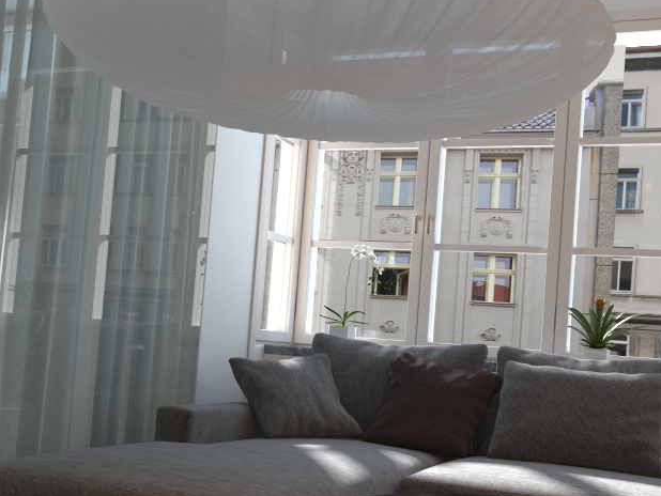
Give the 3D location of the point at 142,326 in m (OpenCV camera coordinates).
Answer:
(-0.76, 0.32, 3.79)

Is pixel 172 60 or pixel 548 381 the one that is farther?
pixel 548 381

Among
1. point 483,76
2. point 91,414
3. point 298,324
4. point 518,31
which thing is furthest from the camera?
point 298,324

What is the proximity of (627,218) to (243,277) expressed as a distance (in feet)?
189

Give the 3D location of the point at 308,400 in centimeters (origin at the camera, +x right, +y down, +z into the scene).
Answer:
(-9, 63, 391)

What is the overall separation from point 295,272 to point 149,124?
1502 mm

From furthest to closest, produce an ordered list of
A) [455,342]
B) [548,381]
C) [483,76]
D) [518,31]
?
1. [455,342]
2. [548,381]
3. [483,76]
4. [518,31]

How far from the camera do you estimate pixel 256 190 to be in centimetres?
464

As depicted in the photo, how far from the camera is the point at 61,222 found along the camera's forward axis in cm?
333

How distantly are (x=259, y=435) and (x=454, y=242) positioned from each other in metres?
60.0

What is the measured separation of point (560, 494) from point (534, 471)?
0.30 metres

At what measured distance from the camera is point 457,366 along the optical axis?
13.2 feet

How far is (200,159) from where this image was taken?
4.17m

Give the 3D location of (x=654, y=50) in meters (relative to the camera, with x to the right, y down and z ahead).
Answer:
(19.82, -12.05, 58.81)

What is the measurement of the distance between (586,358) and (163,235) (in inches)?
76.7

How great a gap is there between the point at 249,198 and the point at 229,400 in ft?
3.20

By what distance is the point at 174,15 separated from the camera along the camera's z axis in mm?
2046

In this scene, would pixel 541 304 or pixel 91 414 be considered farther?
pixel 541 304

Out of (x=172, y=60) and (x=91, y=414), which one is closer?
(x=172, y=60)

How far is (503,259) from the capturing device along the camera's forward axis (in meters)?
61.5

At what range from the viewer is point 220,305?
4.35 metres

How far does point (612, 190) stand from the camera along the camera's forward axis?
2301 inches

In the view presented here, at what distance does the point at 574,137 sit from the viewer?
15.1 feet
